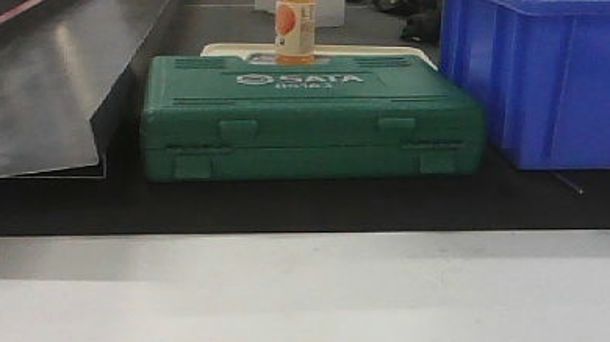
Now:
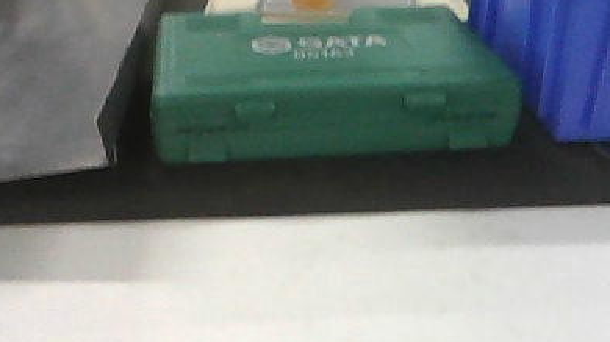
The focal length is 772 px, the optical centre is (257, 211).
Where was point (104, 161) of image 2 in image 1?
[96, 164]
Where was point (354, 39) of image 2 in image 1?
[332, 77]
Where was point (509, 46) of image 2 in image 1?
[475, 88]
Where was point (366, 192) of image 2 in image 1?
[343, 210]
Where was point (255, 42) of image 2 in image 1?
[240, 77]
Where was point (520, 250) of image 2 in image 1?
[487, 259]
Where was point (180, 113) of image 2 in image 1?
[168, 128]
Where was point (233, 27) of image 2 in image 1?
[220, 66]
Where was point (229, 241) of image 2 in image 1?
[211, 249]
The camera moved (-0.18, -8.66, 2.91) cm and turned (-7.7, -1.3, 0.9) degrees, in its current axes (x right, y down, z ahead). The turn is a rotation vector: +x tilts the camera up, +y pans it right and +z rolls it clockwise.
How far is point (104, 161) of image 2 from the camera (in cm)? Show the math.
Match in image 1: (96, 164)
Lens distortion: small
With the camera's turn undone = (96, 164) rotated by (7.7, 1.3, -0.9) degrees = (110, 61)
Shift in y = 61 − 161 = -100 px
Pixels from centre = 61 − 211 = -150 px
Depth = (focal length × move down − pixels from centre × move ahead) ÷ shift = (772 × (-8.66) − (-150) × 2.91) ÷ (-100) = (-6685.52 − (-436.5)) ÷ (-100) = -6249.02 ÷ (-100) = 62.5 cm
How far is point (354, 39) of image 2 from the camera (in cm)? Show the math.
Match in image 1: (332, 77)
Lens distortion: small
With the camera's turn undone = (332, 77) rotated by (7.7, 1.3, -0.9) degrees = (350, -35)
Shift in y = -35 − 39 = -74 px
Pixels from centre = -35 − 211 = -246 px
Depth = (focal length × move down − pixels from centre × move ahead) ÷ shift = (772 × (-8.66) − (-246) × 2.91) ÷ (-74) = (-6685.52 − (-715.86)) ÷ (-74) = -5969.66 ÷ (-74) = 80.7 cm
